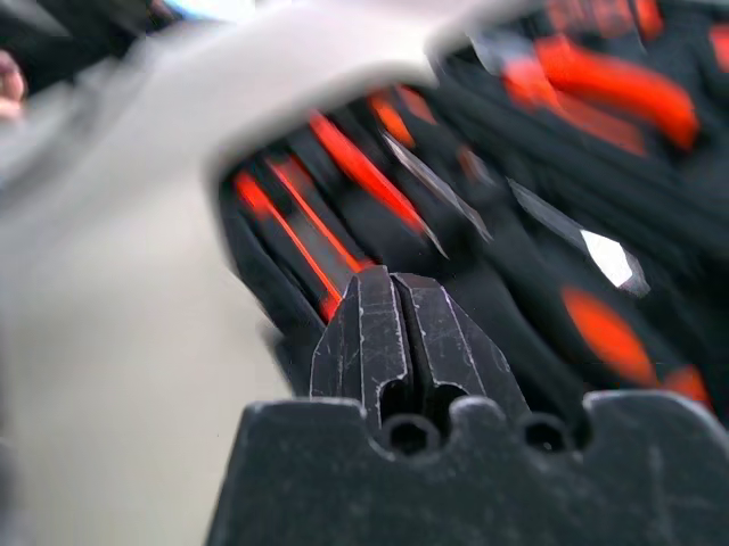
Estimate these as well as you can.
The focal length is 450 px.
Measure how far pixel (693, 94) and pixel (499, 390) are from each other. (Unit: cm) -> 23.0 cm
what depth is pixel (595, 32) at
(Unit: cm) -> 26.2 cm
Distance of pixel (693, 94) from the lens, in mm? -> 216 mm
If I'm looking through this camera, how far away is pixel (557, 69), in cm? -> 25.1 cm
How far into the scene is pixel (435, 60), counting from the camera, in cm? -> 27.0 cm
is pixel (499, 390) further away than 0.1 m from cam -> no
